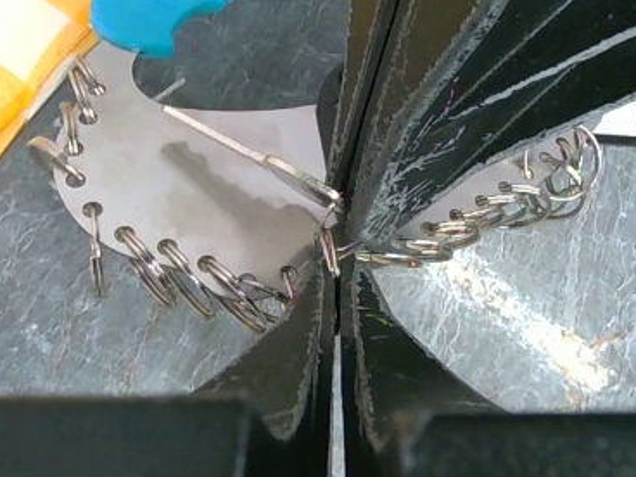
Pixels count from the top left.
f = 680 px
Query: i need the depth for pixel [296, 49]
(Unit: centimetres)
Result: Approximately 22.7 centimetres.
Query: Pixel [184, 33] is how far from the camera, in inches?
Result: Approximately 8.8 inches.
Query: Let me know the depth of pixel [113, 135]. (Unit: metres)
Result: Approximately 0.164 metres.
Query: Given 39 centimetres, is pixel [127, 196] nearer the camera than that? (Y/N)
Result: Y.
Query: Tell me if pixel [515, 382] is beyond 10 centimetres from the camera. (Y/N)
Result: Y.
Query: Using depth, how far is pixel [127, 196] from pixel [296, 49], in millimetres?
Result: Approximately 94 millimetres.
